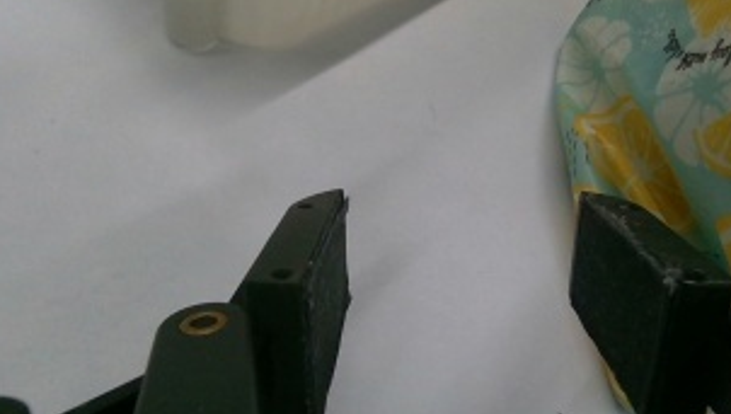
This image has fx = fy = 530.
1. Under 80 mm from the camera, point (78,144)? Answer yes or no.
No.
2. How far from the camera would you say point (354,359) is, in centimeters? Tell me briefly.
Point (354,359) has a depth from the camera of 13.7 cm.
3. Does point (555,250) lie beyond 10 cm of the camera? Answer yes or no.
Yes.
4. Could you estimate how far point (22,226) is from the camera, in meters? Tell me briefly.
Looking through the camera, point (22,226) is about 0.132 m away.
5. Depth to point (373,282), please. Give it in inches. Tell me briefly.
Along the camera's viewing axis, point (373,282) is 5.8 in out.
